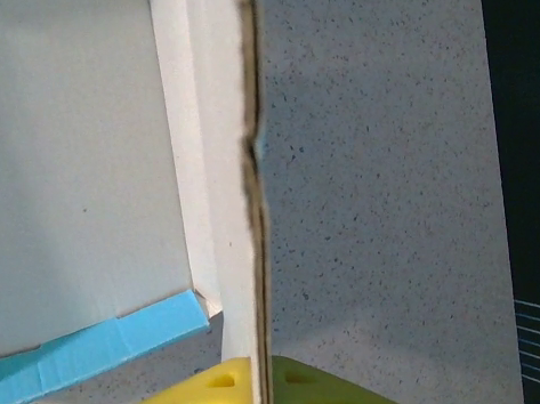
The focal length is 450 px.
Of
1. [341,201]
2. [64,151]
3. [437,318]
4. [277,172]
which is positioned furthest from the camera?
[437,318]

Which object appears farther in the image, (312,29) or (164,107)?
(312,29)

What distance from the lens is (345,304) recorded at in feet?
1.187

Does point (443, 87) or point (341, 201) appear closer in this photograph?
point (341, 201)

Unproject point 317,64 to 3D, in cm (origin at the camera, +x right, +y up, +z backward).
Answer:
(3.4, 9.8, -32.2)

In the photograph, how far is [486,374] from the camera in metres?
0.511

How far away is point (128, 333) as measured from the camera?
8.88 inches

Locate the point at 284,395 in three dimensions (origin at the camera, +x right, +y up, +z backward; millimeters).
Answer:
(2, -32, -73)

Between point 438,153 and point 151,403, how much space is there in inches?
15.54

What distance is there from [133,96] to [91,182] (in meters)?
0.044

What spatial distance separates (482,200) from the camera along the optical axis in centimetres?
46.8

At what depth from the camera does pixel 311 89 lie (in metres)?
0.320

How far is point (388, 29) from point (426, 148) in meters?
0.110

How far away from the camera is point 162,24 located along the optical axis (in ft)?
0.630

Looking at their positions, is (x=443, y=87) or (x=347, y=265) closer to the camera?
(x=347, y=265)

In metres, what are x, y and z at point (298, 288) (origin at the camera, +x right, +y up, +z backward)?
(0.021, -0.064, -0.330)

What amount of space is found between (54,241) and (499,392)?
542mm

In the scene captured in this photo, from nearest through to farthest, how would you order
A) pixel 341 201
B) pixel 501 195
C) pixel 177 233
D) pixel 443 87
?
pixel 177 233 → pixel 341 201 → pixel 443 87 → pixel 501 195

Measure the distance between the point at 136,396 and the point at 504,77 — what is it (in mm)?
430

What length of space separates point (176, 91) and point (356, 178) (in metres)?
0.190

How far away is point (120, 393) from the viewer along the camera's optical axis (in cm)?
25.6

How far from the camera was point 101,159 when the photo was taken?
8.10 inches

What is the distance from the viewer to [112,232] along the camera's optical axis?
0.218 meters
